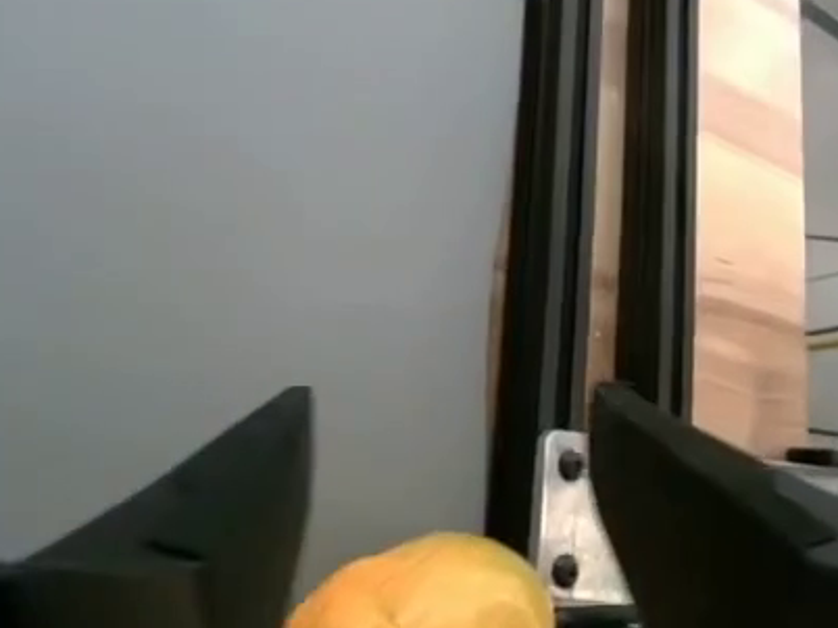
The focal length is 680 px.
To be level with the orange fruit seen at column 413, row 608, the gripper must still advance 2.5 centimeters.
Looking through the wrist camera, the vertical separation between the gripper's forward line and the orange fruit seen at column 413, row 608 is 6.3 centimeters down.
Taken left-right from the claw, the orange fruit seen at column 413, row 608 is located 0.7 centimeters left.
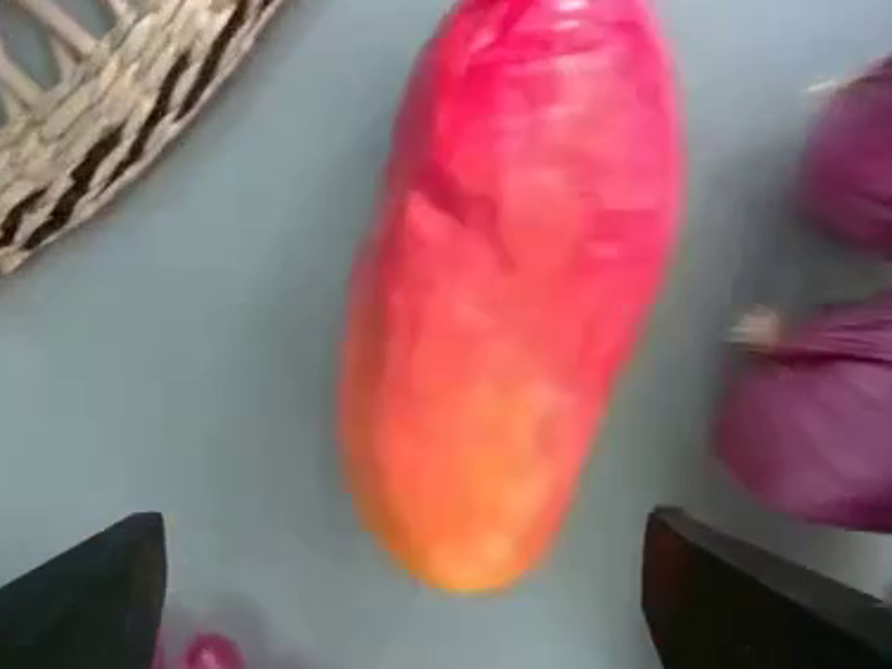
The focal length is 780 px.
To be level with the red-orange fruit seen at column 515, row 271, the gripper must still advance 2.9 centimeters.
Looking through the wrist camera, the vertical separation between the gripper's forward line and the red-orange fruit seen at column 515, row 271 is 3.5 centimeters up.
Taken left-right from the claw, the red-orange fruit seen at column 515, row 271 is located 1.7 centimeters right.
